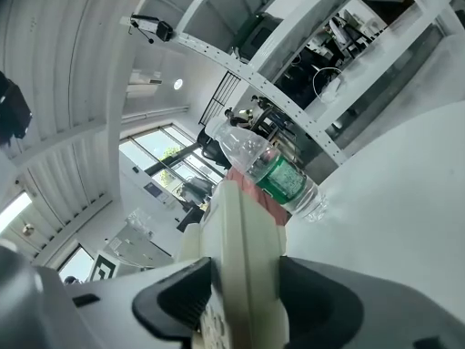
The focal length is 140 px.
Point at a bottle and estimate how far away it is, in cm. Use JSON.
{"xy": [250, 153], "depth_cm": 18.4}
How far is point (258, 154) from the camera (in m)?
0.182
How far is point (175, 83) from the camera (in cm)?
505.3
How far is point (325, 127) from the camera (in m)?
0.496
